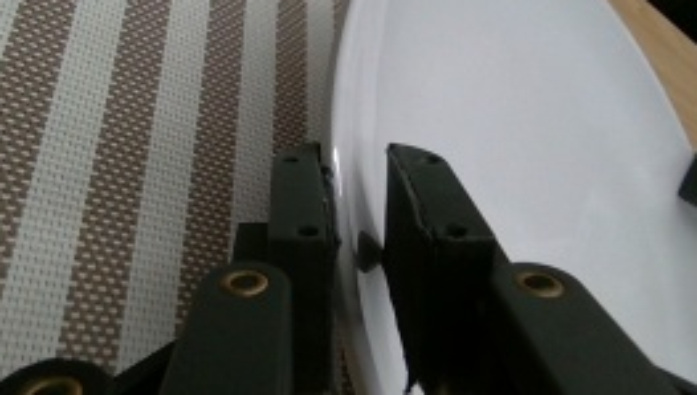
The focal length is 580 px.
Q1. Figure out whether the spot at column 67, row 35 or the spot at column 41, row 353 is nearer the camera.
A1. spot at column 41, row 353

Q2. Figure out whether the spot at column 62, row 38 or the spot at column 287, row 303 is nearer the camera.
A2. spot at column 287, row 303

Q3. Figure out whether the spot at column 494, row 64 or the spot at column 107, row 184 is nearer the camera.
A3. spot at column 107, row 184

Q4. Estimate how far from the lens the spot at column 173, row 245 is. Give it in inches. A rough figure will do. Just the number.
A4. 5

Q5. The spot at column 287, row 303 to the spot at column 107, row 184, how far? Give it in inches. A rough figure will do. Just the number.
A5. 3

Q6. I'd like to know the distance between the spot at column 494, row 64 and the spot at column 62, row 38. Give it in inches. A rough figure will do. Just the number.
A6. 6

